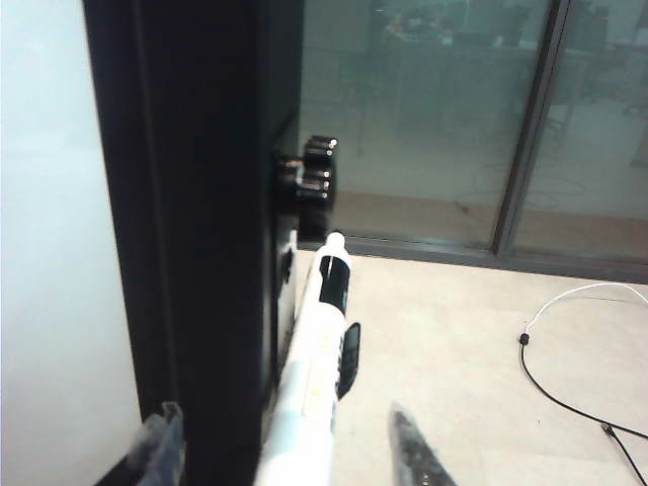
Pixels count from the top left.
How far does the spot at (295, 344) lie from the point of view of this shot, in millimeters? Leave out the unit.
117
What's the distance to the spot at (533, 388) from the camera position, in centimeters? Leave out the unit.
134.3
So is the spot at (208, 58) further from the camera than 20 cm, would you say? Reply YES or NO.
NO
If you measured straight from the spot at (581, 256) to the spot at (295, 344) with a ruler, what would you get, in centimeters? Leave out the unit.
198.6
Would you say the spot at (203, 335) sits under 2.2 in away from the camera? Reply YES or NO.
NO
